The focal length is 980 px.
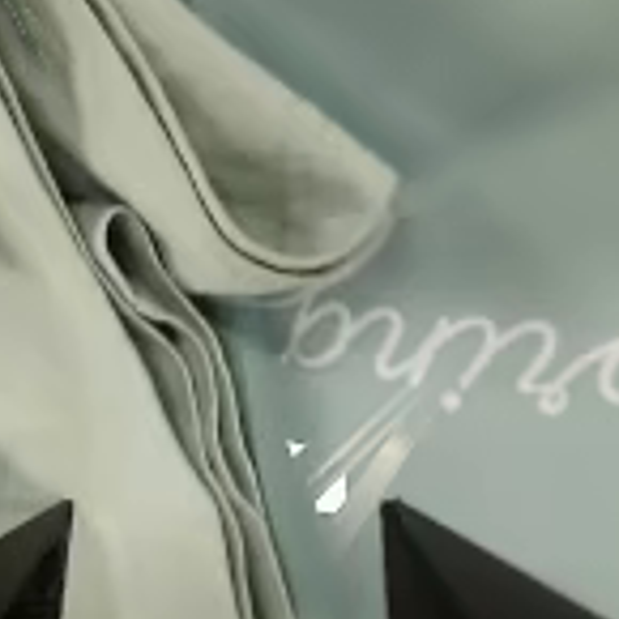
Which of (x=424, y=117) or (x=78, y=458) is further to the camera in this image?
(x=78, y=458)

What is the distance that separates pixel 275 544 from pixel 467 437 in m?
0.07

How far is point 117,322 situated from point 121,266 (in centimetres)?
1.2

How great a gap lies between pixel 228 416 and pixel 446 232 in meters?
0.07

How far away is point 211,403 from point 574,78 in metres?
0.10

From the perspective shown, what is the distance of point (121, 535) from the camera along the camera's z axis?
0.809 ft

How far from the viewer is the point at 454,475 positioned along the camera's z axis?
202 mm

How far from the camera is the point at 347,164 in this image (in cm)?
18.4

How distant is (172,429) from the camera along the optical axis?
0.734 feet

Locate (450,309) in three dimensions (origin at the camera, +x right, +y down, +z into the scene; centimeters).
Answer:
(2.6, 0.0, 18.8)

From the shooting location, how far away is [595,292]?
172 millimetres

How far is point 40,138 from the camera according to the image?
0.654 feet

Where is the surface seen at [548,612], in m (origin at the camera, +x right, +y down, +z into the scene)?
(0.034, 0.044, 0.144)

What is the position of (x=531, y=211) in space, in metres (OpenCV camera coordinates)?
(0.038, -0.017, 0.173)

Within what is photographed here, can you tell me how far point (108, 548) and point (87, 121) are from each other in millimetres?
117

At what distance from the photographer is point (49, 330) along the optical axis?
0.731 feet

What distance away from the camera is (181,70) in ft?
0.62

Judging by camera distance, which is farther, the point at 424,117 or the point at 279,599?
the point at 279,599

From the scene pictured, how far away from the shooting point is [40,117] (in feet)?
0.65

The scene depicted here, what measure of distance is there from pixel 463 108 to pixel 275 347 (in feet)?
0.22
